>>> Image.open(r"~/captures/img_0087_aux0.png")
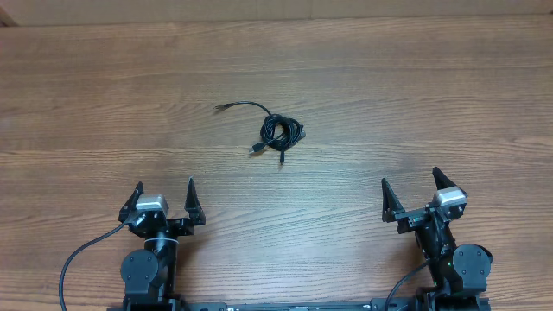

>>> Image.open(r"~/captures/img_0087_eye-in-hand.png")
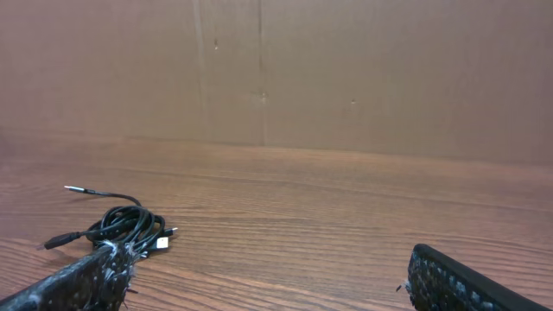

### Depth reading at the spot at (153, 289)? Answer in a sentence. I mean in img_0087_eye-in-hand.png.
The image puts the spot at (153, 289) at a depth of 30.5 centimeters.

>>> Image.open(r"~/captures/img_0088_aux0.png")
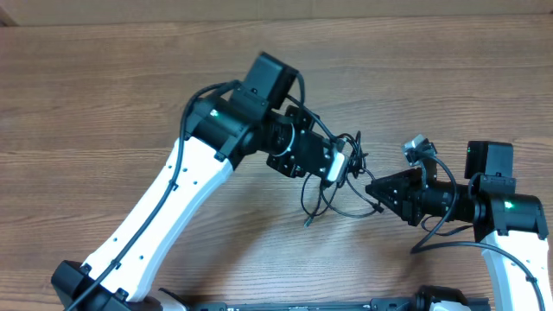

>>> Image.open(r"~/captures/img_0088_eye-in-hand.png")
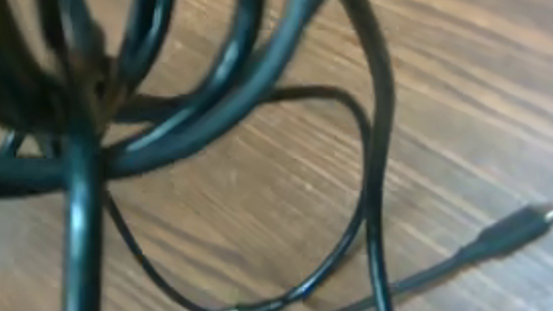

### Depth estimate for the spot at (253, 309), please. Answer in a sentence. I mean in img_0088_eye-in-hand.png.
Relative to the camera, the spot at (253, 309) sits at a depth of 31.7 centimeters.

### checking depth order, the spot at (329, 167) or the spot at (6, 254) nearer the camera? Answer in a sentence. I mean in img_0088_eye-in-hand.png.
Of the two, the spot at (329, 167) and the spot at (6, 254), the one nearest the camera is the spot at (329, 167).

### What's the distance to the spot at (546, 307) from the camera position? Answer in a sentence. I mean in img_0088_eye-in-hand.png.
The spot at (546, 307) lies at roughly 27.6 centimeters from the camera.

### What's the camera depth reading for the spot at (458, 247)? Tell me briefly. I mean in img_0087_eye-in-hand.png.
The camera depth at the spot at (458, 247) is 34.8 centimeters.

